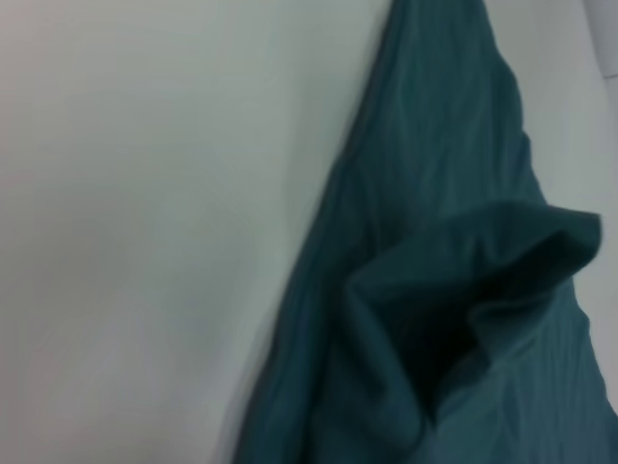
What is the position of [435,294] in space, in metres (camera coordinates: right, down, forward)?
(0.041, 0.020, 0.259)

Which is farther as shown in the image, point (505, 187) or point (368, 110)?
point (505, 187)

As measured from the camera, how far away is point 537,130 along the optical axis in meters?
0.59

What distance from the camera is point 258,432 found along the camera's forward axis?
0.703ft

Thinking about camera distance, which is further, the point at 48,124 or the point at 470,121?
the point at 470,121

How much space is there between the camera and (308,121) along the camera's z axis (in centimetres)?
27.1

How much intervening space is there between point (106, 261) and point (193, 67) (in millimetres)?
66

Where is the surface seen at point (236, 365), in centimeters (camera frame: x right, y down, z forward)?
(-2.0, 3.7, 21.5)

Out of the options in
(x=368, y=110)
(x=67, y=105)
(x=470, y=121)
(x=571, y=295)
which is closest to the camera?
(x=67, y=105)

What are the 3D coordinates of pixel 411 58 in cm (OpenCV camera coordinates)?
(4.7, -7.9, 36.1)

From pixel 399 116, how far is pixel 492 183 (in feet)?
0.47

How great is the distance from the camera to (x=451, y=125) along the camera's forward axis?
0.40m

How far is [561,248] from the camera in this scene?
24.8 centimetres

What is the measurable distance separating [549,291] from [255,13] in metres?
0.13

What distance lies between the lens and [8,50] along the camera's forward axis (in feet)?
0.51

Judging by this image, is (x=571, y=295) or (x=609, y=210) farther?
(x=609, y=210)

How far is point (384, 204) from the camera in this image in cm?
31.2

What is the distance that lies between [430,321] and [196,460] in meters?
0.10

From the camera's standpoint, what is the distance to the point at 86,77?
0.17 metres

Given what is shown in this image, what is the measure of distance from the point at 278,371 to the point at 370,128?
0.374 feet

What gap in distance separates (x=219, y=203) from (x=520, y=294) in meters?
0.10

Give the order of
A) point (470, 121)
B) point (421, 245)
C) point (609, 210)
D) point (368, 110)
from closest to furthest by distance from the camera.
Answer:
point (421, 245), point (368, 110), point (470, 121), point (609, 210)

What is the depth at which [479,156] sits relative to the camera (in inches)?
17.46
